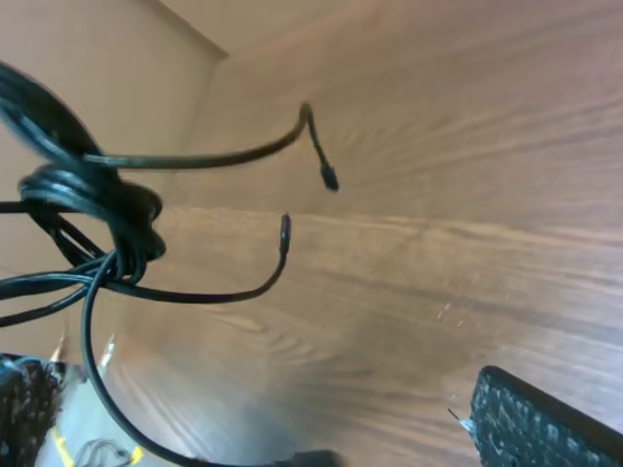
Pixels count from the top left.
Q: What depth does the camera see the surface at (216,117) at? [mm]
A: 905 mm
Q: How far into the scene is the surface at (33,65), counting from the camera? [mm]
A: 759 mm
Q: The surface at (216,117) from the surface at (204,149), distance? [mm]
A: 79 mm
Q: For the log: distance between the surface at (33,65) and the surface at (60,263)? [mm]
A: 392 mm
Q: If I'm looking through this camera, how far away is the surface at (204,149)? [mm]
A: 888 mm
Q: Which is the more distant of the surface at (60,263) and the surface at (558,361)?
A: the surface at (60,263)
